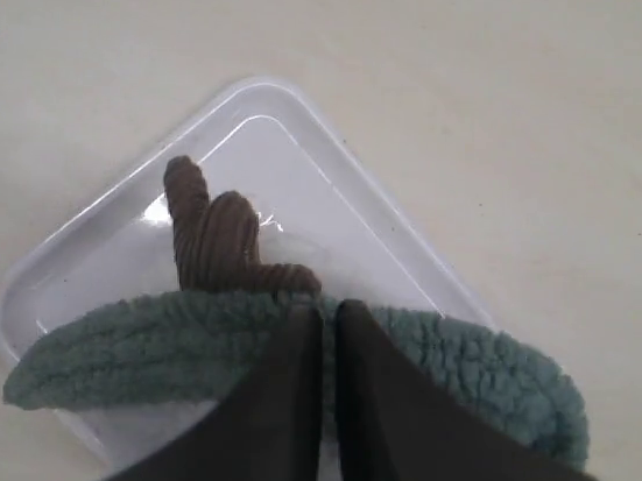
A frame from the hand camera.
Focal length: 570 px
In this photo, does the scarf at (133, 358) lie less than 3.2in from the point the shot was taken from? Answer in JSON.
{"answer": false}

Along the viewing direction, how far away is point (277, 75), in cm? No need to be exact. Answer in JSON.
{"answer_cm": 31}

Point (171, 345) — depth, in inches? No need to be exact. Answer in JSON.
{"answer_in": 6}

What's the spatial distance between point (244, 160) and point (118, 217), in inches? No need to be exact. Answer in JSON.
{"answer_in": 3}

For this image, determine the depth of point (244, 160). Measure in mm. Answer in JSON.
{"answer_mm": 304}

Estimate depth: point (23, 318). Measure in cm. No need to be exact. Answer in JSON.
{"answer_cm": 28}

